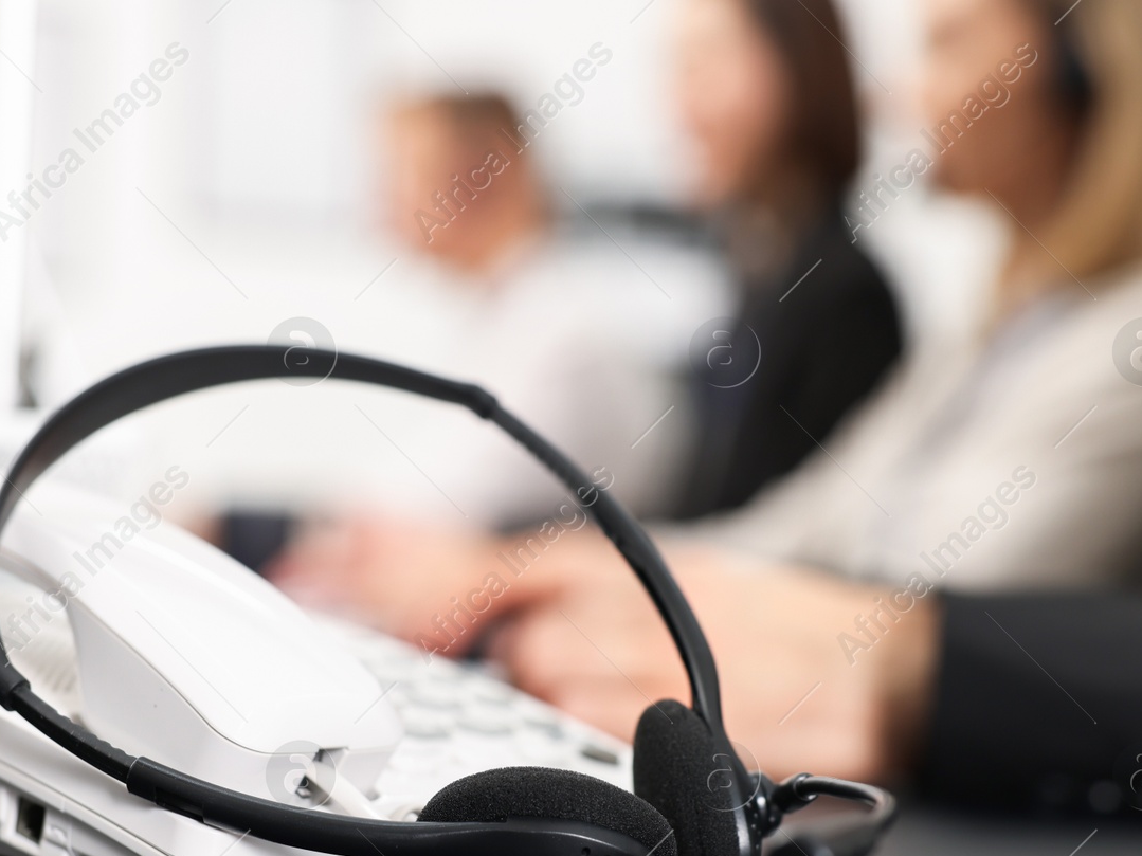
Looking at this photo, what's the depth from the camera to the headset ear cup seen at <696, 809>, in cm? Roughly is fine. 33 centimetres
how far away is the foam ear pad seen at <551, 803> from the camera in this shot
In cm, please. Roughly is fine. 31 centimetres
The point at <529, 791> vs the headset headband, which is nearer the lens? the point at <529, 791>
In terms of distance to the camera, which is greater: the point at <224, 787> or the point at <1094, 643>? the point at <1094, 643>
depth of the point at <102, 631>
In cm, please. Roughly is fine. 33 centimetres
